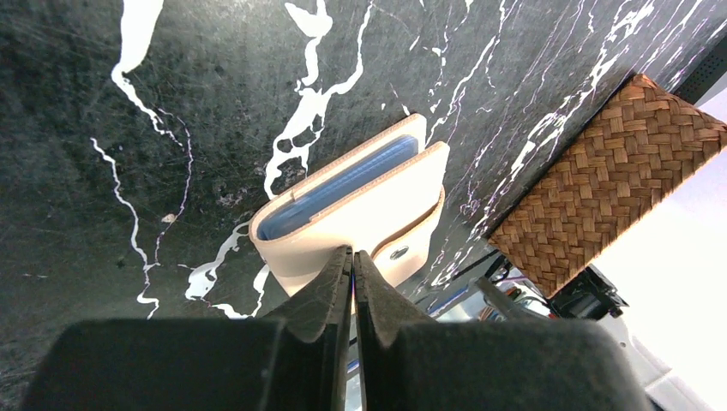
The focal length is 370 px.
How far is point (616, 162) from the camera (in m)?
0.29
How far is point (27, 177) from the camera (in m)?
0.07
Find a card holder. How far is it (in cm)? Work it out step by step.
Position in the image: (367, 205)
Edges: (276, 277), (442, 175)
Size in pixels = sqrt((442 - 276)^2 + (277 - 175)^2) = 195 px
Physical size ≈ 7.8 cm
Distance = focal length * physical size / size in pixels = 370 * 7.8 / 195 = 14.8 cm
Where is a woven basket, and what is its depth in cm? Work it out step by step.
Position in the image: (650, 139)
Edges: (572, 145), (640, 216)
Size in pixels = sqrt((640 - 572)^2 + (216 - 145)^2) = 98 px
Physical size ≈ 7.5 cm
Distance = focal length * physical size / size in pixels = 370 * 7.5 / 98 = 28.3 cm
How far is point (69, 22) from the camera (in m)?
0.06
